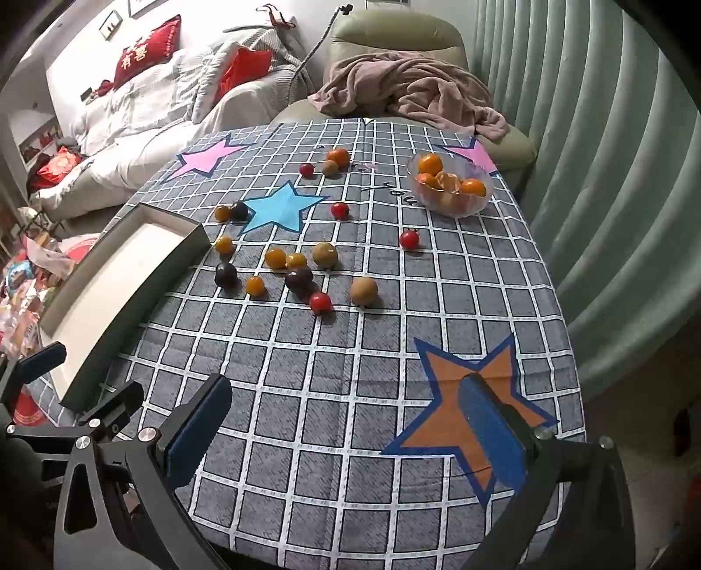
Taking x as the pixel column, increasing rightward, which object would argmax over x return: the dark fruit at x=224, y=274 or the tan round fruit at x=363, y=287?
the tan round fruit
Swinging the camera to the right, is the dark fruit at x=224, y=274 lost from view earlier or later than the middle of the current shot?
earlier
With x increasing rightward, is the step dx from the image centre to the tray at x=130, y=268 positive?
no
